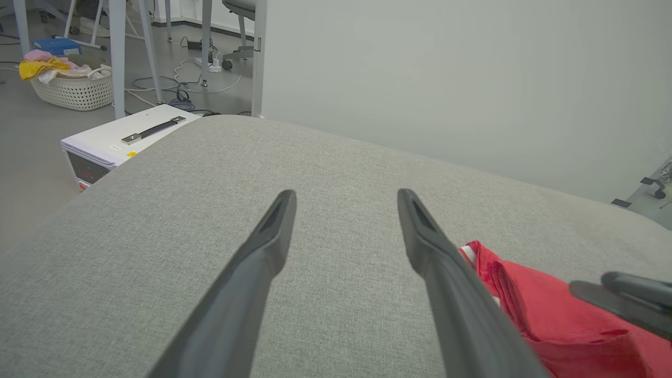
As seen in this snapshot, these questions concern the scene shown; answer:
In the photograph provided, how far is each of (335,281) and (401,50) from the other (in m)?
0.58

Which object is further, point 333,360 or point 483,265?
point 483,265

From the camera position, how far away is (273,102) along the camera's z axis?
75.2 cm

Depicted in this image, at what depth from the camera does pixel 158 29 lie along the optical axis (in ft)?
7.75

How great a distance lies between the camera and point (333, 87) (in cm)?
69.8

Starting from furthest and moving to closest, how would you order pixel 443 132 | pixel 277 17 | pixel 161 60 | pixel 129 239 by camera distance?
pixel 161 60 > pixel 443 132 > pixel 277 17 > pixel 129 239

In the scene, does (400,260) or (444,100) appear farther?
(444,100)

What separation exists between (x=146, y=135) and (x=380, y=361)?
0.80m

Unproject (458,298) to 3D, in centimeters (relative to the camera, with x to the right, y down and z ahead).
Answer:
(3.1, 3.0, 6.3)

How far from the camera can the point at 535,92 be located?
62.6 centimetres

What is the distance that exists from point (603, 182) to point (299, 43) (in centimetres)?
96.6

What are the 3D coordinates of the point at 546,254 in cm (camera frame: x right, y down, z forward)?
(28.2, 10.0, 33.2)

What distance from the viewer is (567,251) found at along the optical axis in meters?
0.35

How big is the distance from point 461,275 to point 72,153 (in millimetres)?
898

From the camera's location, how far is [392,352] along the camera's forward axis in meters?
0.21

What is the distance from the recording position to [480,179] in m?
0.48

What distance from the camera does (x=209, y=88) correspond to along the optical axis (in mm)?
1521

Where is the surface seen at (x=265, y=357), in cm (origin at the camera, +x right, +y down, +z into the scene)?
(-5.3, 13.6, 19.2)

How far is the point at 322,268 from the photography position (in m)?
0.25

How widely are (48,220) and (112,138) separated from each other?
52.7 centimetres

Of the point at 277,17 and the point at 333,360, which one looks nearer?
the point at 333,360

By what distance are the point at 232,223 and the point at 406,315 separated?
198mm

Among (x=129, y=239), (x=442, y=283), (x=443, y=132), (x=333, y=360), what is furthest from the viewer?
(x=443, y=132)
